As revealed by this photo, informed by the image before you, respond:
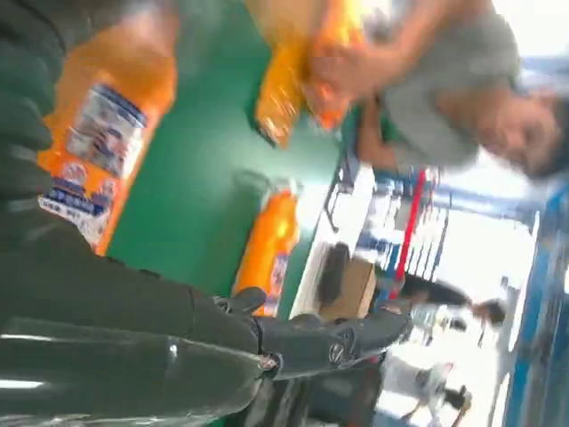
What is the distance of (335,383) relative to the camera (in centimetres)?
163.3

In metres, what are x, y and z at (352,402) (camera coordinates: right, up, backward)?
(0.287, -0.796, -1.585)

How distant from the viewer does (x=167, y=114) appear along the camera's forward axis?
387 mm

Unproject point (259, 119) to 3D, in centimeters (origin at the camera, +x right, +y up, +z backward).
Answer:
(-3.4, 13.2, -54.4)

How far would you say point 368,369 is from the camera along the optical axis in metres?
1.657

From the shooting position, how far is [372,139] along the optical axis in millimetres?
1033

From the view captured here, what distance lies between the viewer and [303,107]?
2.266 ft

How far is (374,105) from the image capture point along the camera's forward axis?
1016 mm

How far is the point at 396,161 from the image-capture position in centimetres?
103.6

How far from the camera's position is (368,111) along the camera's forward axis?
102.6 centimetres

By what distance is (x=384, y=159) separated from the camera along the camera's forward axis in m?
1.050
